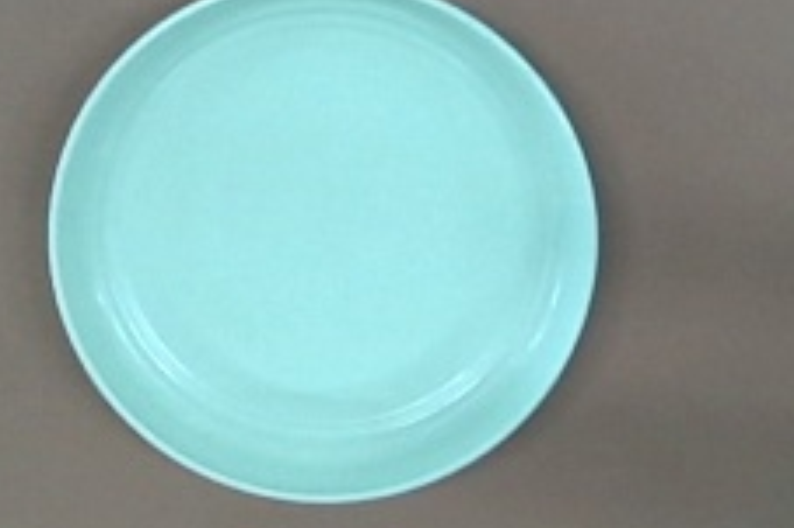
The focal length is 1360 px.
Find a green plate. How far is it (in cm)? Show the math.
Position in the image: (320, 236)
Edge pixels: (50, 237), (599, 237)
Size in the image = 599 − 50 = 549 px
Physical size ≈ 20.0 cm
Depth = focal length × physical size ÷ size in the image = 1360 × 20.0 ÷ 549 = 49.5 cm
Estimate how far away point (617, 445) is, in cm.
52.9
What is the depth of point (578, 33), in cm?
49.6
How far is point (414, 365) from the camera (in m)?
0.520
